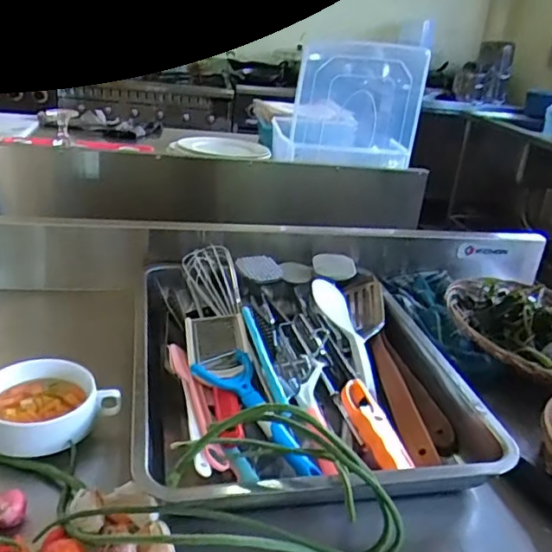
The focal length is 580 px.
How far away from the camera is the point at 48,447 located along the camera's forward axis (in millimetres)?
509

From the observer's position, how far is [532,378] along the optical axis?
662mm

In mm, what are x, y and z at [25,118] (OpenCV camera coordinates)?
(-759, -479, 1752)

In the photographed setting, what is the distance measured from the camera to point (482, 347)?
0.712 meters

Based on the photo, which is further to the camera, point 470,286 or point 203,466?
point 470,286

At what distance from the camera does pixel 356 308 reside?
0.801 metres

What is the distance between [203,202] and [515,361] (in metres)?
1.786

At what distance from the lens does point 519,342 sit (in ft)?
2.416

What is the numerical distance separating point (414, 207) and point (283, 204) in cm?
82.4

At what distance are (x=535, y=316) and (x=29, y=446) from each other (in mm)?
610

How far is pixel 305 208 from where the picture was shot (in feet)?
6.622

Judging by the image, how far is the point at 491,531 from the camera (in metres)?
0.529

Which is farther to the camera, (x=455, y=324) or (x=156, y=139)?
(x=156, y=139)

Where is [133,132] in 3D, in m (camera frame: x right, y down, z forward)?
(-0.444, -0.446, 1.803)

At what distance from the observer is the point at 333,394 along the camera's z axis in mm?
610

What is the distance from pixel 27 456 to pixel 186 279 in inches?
12.65

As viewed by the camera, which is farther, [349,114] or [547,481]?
[349,114]

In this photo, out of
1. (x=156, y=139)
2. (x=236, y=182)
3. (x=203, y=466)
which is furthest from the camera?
(x=236, y=182)

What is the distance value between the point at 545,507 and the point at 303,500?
9.10 inches

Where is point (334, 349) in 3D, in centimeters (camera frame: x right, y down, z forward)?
(6.7, 8.4, 66.3)

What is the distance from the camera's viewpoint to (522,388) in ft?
2.210

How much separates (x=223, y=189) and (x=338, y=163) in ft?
3.253

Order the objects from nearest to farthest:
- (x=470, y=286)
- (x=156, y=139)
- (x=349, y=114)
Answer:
(x=470, y=286) → (x=349, y=114) → (x=156, y=139)
